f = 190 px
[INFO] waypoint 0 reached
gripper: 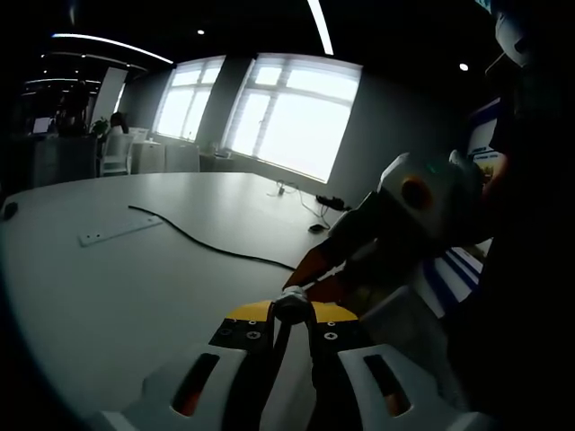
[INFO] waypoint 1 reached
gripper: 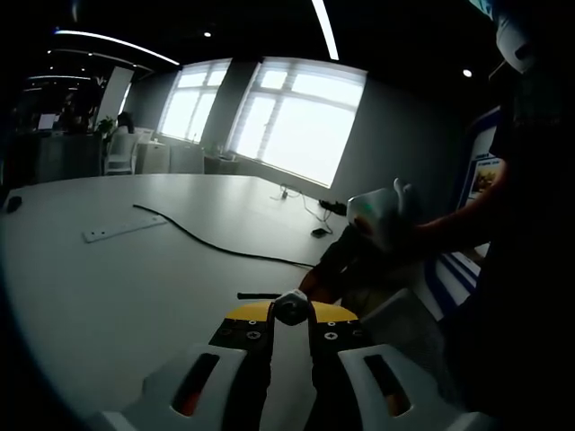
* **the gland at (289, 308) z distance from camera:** 0.1 metres
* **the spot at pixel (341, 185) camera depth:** 2.3 metres
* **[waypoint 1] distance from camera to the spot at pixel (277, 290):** 0.4 metres
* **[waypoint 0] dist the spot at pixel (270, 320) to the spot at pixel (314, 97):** 2.9 metres
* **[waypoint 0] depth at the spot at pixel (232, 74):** 2.6 metres
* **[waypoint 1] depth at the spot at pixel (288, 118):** 2.6 metres
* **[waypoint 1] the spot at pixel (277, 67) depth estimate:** 2.5 metres
